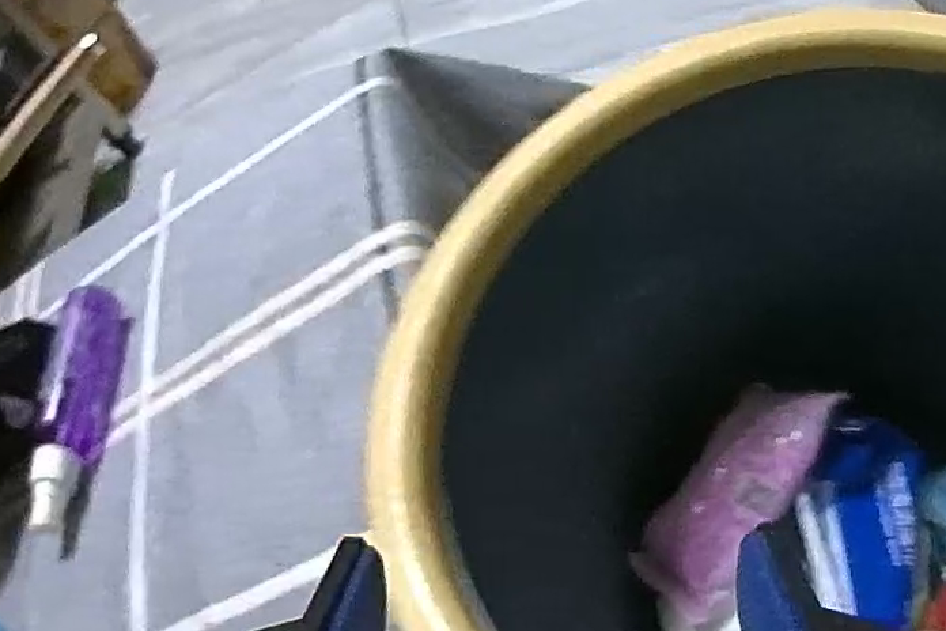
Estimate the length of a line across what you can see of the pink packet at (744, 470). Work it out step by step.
Real size ≈ 10.3 cm
Endpoints: (670, 597), (790, 394)
Size in pixels = √((790 - 670)² + (597 - 394)²) = 236 px
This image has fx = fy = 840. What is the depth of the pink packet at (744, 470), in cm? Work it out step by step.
Distance from the camera = focal length · real size / size in pixels = 840 · 10.3 / 236 = 36.7 cm
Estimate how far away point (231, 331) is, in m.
0.345
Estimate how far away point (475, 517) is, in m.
0.242
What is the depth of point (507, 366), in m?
0.276
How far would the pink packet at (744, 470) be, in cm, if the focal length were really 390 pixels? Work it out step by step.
Distance from the camera = focal length · real size / size in pixels = 390 · 10.3 / 236 = 17.0 cm
